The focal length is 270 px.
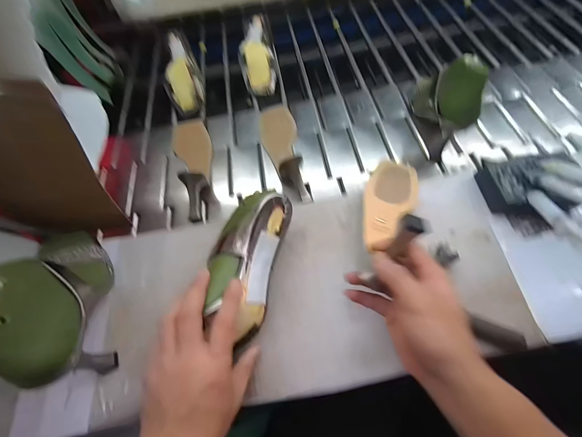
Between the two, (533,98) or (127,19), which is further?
(127,19)

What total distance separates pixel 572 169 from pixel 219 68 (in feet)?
2.441

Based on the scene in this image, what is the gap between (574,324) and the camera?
1.161 feet

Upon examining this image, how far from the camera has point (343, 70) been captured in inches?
26.34

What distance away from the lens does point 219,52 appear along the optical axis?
745 millimetres

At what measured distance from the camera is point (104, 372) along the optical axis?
1.083ft

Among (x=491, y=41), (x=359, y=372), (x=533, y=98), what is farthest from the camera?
(x=491, y=41)

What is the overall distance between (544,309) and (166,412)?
485 mm

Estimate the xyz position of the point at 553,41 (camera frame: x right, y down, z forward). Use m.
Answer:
(0.638, -0.429, 0.659)

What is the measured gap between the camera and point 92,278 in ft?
1.097

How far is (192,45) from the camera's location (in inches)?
29.77

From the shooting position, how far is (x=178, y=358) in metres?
0.253

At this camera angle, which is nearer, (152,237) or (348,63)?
(152,237)

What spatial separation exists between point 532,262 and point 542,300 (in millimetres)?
54

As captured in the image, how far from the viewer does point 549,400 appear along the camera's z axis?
62.9 cm

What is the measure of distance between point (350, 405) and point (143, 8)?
1.092 meters

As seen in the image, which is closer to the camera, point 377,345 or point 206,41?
point 377,345

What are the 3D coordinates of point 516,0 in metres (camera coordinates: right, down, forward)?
(0.639, -0.619, 0.769)

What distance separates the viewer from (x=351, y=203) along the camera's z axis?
16.67 inches

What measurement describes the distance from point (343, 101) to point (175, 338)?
570 mm

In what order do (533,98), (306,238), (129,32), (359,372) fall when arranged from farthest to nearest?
(129,32)
(533,98)
(306,238)
(359,372)

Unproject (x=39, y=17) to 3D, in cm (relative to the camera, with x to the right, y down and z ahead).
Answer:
(-43.1, -34.4, 46.4)

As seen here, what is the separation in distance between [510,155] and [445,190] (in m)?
0.214
